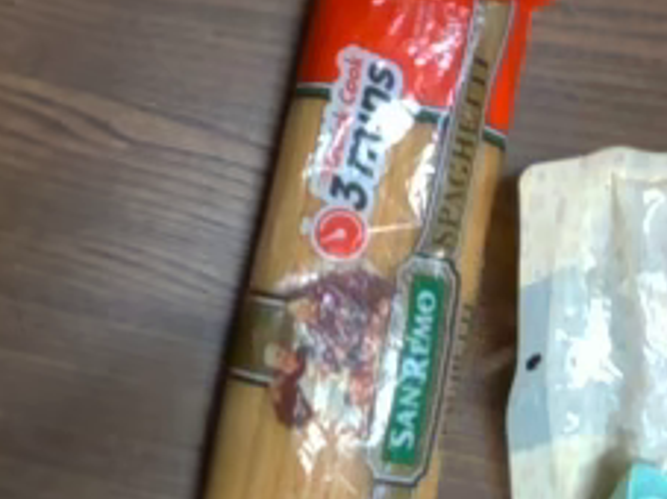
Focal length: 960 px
Estimate the real-world distance between the surface at <145, 462> and the surface at <57, 253>.
Answer: about 8 cm
Camera distance of the surface at <57, 253>?
Answer: about 35 cm
Can you measure the surface at <374, 13> to the surface at <427, 189>?
Answer: about 7 cm
